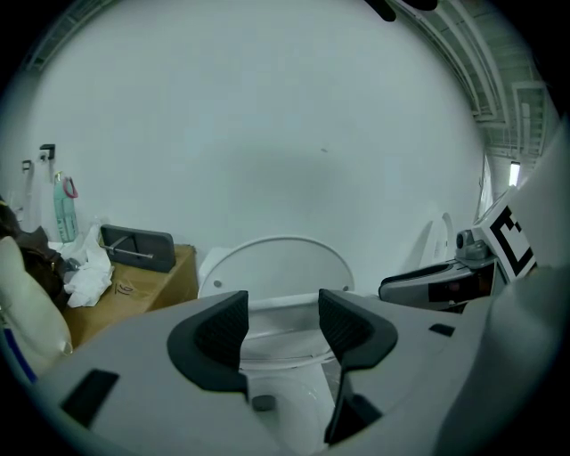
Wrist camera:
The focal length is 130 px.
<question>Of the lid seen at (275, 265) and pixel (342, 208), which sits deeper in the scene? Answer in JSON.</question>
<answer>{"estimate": "pixel (342, 208)"}</answer>
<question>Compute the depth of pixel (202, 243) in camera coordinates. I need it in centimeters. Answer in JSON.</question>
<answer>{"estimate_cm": 44}</answer>
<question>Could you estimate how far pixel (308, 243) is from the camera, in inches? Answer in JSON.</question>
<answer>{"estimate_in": 10}</answer>
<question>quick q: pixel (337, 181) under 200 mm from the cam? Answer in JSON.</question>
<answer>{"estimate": false}</answer>
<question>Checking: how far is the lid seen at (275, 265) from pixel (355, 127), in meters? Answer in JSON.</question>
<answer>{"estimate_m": 0.54}</answer>
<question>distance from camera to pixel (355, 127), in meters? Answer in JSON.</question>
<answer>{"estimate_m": 0.40}</answer>
